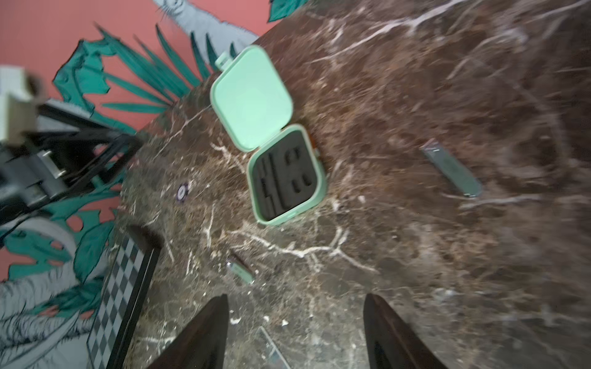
Consider two claims. First: the lid near (251, 99) is farther from the lens than the purple poker chip near (183, 190). Second: the purple poker chip near (183, 190) is farther from the lens than the lid near (251, 99). Which one is wrong, the first claim or the second claim?
Answer: The first claim
If the gripper swept sideways toward the purple poker chip near (183, 190), which of its sides, left or right, would the gripper reach last, as seen from the camera?
Answer: Left
